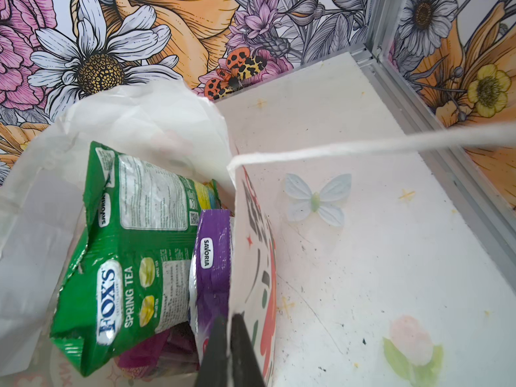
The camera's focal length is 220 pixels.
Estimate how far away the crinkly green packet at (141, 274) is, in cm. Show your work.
Actual size ≈ 8.0 cm
Opposite edges: (73, 254), (188, 288)
Size in pixels = √((188 - 73)² + (288 - 254)²) = 120 px
Depth = focal length · actual size / size in pixels = 220 · 8.0 / 120 = 14.7 cm
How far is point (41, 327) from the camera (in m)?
0.164
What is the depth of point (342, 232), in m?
0.325
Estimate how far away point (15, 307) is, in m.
0.150
